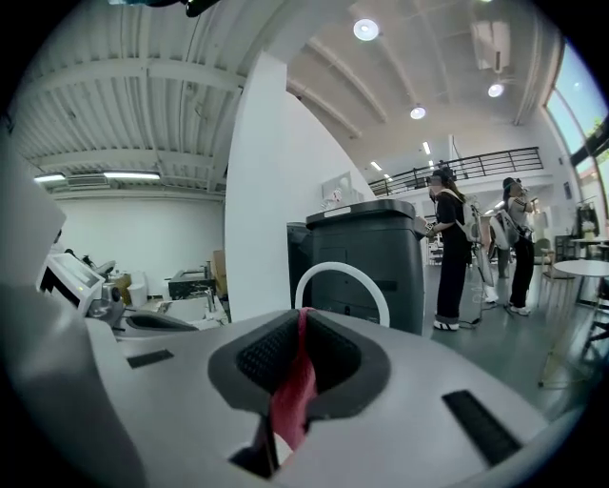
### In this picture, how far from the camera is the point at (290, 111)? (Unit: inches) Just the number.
76.8

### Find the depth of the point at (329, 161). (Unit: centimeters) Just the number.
243.9

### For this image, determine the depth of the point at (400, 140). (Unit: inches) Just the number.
155.7

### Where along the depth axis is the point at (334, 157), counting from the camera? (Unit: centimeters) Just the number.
254.9

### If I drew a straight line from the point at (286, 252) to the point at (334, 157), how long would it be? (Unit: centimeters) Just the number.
262.2

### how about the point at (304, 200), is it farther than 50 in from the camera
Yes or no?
Yes

